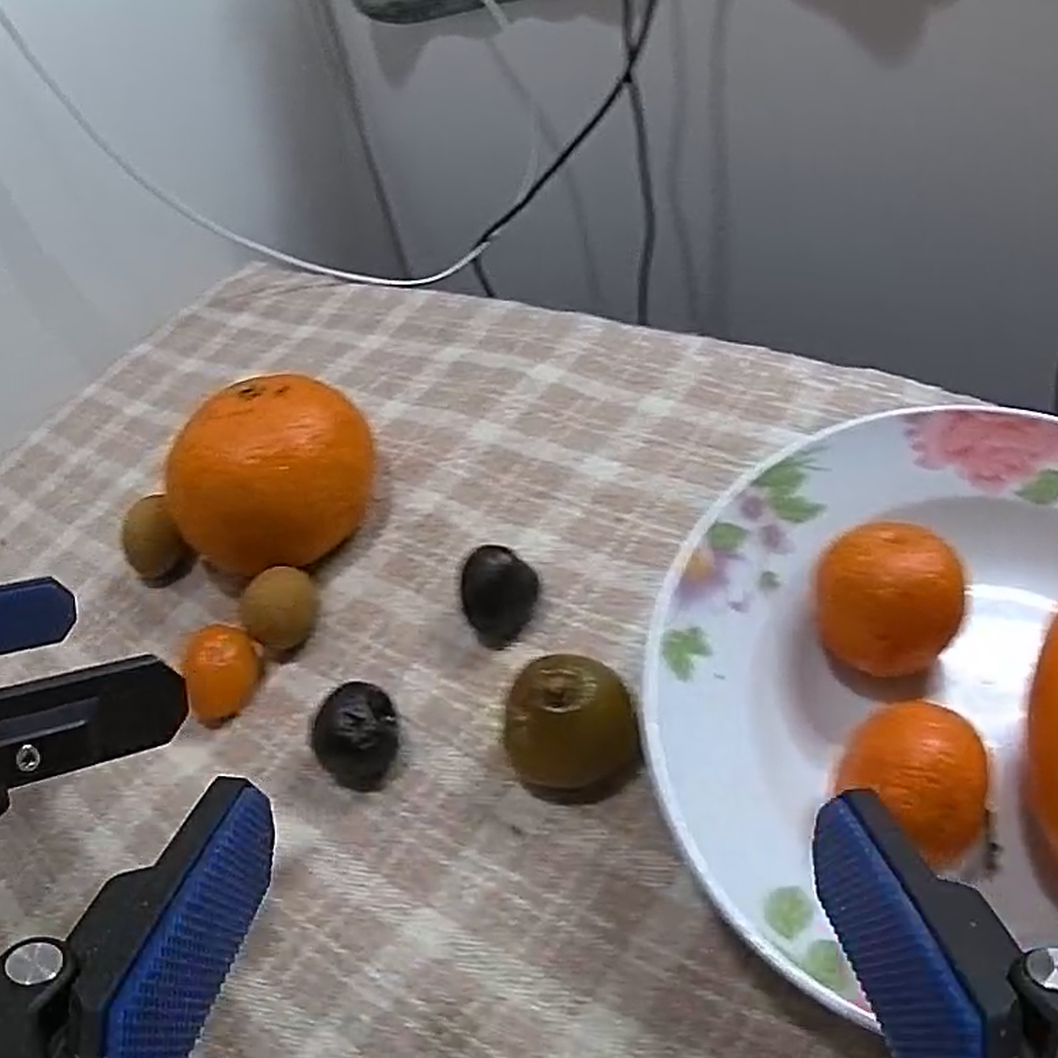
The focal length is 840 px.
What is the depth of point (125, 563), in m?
0.30
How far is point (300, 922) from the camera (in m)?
0.19
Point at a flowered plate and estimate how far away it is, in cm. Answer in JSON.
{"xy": [746, 706], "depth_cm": 18.8}
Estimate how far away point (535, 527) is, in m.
0.27
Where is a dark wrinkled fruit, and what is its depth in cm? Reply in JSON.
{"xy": [353, 731], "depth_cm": 20.9}
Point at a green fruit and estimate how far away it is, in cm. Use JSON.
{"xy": [572, 719], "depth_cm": 19.0}
